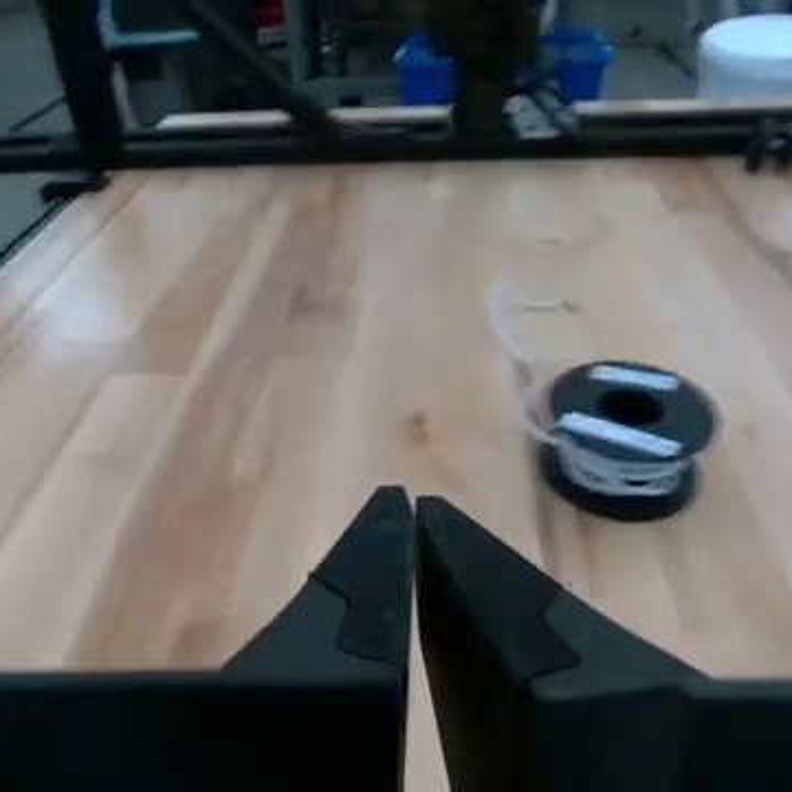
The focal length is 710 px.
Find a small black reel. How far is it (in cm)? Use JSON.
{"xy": [634, 414], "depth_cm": 29.9}
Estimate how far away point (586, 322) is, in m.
0.408
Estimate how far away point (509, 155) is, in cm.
63.5
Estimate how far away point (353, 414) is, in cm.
35.4
